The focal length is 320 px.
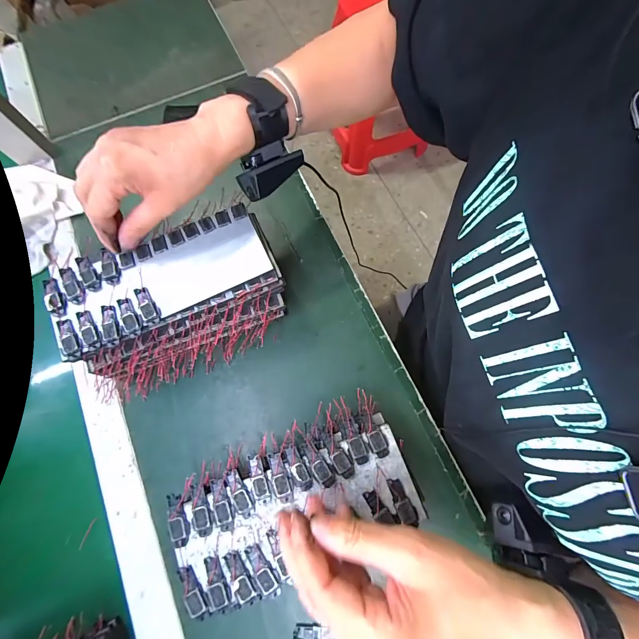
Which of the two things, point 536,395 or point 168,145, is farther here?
point 168,145

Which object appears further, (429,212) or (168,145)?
(429,212)

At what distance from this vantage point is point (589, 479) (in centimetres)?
17.8

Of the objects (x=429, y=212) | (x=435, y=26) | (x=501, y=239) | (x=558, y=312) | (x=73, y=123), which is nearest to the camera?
(x=558, y=312)

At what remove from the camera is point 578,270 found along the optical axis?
6.70 inches

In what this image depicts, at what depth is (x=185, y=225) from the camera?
1.014 ft

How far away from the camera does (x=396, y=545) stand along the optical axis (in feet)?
0.594

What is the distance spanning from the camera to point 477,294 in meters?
0.224

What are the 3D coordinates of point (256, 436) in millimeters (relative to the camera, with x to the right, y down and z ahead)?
(-66, 122, 331)

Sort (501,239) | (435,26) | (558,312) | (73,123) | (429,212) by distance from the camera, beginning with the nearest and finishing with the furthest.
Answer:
(558,312) → (501,239) → (435,26) → (73,123) → (429,212)

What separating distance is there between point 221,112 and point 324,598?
344 mm

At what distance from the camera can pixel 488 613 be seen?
0.564ft

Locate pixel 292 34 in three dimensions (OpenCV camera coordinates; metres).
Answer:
(-0.124, -1.300, 1.448)

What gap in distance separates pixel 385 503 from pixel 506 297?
7.40 inches

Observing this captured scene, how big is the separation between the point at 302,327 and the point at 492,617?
0.885ft

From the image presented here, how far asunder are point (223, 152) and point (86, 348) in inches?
8.17

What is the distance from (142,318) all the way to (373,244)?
997 mm

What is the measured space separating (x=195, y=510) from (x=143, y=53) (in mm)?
614

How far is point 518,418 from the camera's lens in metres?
0.213

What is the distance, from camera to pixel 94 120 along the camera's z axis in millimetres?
448

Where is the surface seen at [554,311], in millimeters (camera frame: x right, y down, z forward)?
(137, -5, 185)

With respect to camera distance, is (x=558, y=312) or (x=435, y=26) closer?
(x=558, y=312)

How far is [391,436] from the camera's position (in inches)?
10.92
